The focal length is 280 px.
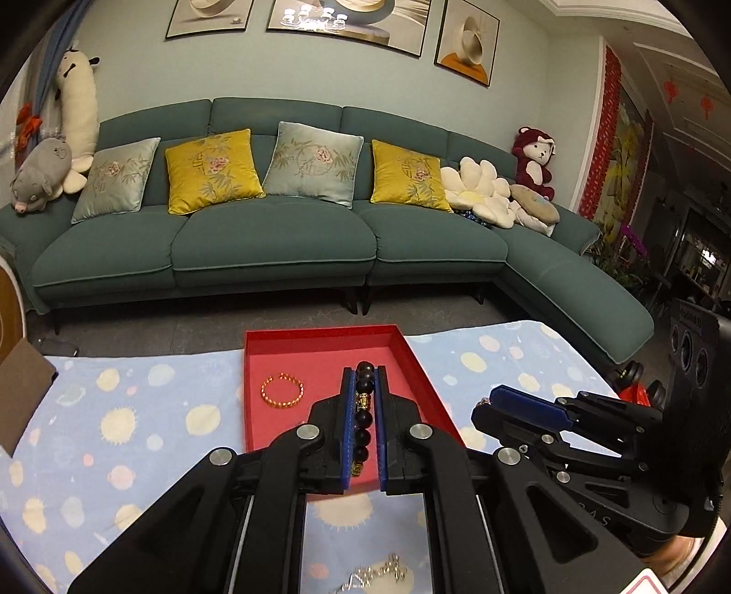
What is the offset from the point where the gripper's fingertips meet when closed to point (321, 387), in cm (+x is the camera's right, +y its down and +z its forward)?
(-6.5, 7.9, 25.7)

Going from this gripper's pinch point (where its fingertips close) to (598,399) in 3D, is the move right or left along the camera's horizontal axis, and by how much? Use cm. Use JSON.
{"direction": "right", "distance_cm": 16.1}

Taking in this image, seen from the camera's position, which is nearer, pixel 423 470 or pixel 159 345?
pixel 423 470

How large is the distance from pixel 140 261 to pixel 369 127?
1290 mm

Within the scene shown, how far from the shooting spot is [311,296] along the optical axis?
4.130ft

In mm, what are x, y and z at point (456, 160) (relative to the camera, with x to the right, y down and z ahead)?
(575, -946, 1584)

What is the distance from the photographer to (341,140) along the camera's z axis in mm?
1167

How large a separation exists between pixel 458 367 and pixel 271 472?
1.481ft

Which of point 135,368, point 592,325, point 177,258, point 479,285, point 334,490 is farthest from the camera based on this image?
point 479,285

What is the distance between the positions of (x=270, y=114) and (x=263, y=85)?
23.5 cm

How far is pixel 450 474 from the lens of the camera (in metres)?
0.060

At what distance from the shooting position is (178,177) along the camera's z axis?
89.8 cm

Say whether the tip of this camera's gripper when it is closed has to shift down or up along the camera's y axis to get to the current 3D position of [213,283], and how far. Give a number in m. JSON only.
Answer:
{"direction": "up", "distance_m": 0.112}

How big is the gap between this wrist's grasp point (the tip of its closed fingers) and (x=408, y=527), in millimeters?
236

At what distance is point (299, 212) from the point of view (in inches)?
39.48

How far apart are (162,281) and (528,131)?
2.489m

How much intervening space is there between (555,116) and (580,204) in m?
0.790

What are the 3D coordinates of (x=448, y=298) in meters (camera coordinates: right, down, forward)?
(0.431, -0.046, 1.454)

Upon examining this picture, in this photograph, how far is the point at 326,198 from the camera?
1.178 m

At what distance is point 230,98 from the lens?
1036mm

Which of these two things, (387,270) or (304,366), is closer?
(304,366)

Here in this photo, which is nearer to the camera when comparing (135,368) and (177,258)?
(135,368)

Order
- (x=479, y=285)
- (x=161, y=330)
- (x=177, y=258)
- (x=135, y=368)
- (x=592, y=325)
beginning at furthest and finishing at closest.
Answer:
(x=479, y=285), (x=161, y=330), (x=592, y=325), (x=177, y=258), (x=135, y=368)

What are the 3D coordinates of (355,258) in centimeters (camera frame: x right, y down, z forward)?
(-3.9, -16.7, 96.1)

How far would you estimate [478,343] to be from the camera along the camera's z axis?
21.08 inches

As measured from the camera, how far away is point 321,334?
42.6cm

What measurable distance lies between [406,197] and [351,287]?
52.6cm
